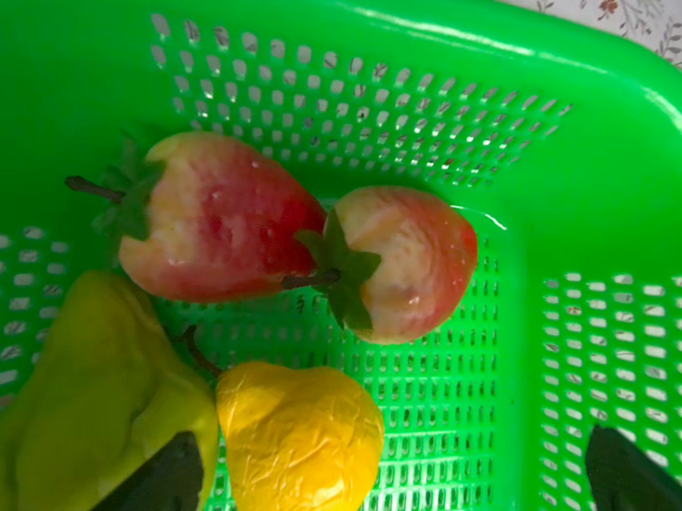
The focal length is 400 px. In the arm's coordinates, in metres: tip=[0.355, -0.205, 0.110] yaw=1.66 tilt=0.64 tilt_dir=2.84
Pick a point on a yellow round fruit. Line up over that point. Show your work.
Yellow round fruit: pixel (301, 454)
Going straight down, the gripper lands at: (353, 396)
Gap right in the image ≈ -0.018 m
Gap up in the image ≈ -0.012 m
Image right, in the arm's axes = (cos(yaw), sin(yaw)) = (cos(1.66), sin(1.66)) = (-0.089, 0.996)
Image up, in the arm's axes = (-sin(yaw), cos(yaw)) = (-0.996, -0.089)
Move = gap right × image right + gap up × image up = -0.018 × (-0.089, 0.996) + (-0.012) × (-0.996, -0.089) = (0.014, -0.017) m
Goal = tip + move = (0.355, -0.205) + (0.014, -0.017) = (0.369, -0.222) m
Length of the move = √(0.014² + (-0.017)²) = 0.022 m
Already lined up (within 0.02 m)? 0.022 ≥ 0.02, so no
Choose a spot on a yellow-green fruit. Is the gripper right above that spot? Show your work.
Yellow-green fruit: pixel (74, 410)
Going straight down, the gripper lands at: (353, 396)
Gap right in the image ≈ -0.081 m
Gap up in the image ≈ 0.005 m (as if seen from straight overhead; perspective puts the point's pixel below the landing spot)
Image right, in the arm's axes = (cos(yaw), sin(yaw)) = (cos(1.66), sin(1.66)) = (-0.089, 0.996)
Image up, in the arm's axes = (-sin(yaw), cos(yaw)) = (-0.996, -0.089)
Move = gap right × image right + gap up × image up = -0.081 × (-0.089, 0.996) + 0.005 × (-0.996, -0.089) = (0.002, -0.081) m
Goal = tip + move = (0.355, -0.205) + (0.002, -0.081) = (0.357, -0.286) m
Length of the move = √(0.002² + (-0.081)²) = 0.081 m
Lined up (within 0.02 m)? 0.081 ≥ 0.02, so no
